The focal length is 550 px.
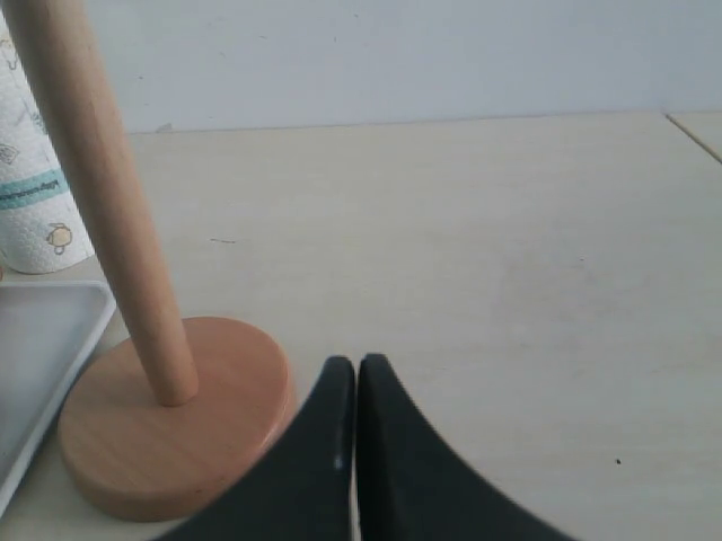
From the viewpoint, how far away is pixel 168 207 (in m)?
0.543

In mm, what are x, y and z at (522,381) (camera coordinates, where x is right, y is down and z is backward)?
(100, 82, -343)

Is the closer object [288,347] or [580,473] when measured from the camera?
[580,473]

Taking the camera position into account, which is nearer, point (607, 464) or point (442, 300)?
point (607, 464)

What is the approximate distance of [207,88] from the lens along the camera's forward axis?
0.661 meters

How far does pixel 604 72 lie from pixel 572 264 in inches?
12.86

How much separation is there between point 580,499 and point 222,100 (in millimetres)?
565

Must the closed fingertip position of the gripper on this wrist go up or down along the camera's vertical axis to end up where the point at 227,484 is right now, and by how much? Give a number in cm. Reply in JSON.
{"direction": "down", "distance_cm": 8.4}

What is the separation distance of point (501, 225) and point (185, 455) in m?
0.321

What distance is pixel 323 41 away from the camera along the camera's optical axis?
62.8cm

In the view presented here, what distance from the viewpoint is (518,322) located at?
0.387 metres

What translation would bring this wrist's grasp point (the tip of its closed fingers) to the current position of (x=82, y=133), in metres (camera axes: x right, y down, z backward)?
(-0.097, -0.072, -0.077)

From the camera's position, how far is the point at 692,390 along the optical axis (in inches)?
13.09

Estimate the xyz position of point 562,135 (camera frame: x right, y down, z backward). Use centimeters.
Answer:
(23.1, -12.9, -63.7)

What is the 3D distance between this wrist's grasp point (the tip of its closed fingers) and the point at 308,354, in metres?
0.256

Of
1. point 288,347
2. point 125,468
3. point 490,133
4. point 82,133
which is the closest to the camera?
point 82,133

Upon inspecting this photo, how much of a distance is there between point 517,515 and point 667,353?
1.131ft

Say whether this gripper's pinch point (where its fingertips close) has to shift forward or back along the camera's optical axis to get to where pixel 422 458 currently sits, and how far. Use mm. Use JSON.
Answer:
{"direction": "back", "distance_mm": 43}

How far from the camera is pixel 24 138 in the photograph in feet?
1.350

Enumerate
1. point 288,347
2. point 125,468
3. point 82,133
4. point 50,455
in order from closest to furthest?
1. point 82,133
2. point 125,468
3. point 50,455
4. point 288,347

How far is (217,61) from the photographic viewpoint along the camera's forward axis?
642 mm

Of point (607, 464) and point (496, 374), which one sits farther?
point (496, 374)

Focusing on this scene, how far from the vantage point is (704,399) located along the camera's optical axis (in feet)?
1.072

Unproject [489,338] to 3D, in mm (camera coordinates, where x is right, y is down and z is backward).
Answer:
(87, 61, -375)

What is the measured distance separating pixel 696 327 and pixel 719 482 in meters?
0.121

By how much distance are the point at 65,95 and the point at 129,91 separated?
20.66 inches

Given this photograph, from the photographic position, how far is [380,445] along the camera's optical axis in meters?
0.083
